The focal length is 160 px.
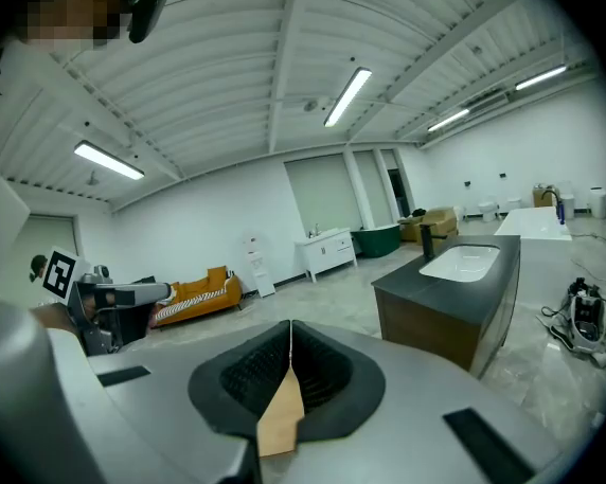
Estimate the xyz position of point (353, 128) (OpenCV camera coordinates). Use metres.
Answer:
(1.164, -2.564, 3.129)

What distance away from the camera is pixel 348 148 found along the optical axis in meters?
3.65

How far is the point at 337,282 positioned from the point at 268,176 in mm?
2497

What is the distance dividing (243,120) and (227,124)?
250mm

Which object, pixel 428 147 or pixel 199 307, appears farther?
pixel 428 147

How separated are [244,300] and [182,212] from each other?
7.271ft

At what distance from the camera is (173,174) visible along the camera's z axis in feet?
7.49

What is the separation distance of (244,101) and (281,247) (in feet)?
8.42

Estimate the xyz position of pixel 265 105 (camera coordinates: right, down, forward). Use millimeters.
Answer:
(-508, -1955, 1837)

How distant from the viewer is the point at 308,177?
353.9 centimetres

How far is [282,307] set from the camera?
2.28m

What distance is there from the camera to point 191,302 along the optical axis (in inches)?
91.89

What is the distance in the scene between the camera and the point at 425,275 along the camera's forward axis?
0.60 meters

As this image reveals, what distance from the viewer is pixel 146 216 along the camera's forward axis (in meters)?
2.56

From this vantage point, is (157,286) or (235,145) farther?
(235,145)

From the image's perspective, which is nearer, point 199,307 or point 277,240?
point 199,307

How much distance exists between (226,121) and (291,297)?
294.2 cm

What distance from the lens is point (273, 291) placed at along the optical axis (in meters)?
2.94

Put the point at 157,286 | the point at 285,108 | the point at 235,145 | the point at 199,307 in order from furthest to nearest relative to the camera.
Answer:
the point at 235,145
the point at 199,307
the point at 285,108
the point at 157,286

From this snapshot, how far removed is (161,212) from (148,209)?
36.4 centimetres

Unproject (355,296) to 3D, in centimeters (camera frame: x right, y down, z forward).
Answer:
(71.0, 72.3, 204.1)

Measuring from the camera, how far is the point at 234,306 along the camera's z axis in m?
2.71

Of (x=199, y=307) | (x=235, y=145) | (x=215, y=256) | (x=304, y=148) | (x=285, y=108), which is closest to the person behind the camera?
(x=285, y=108)
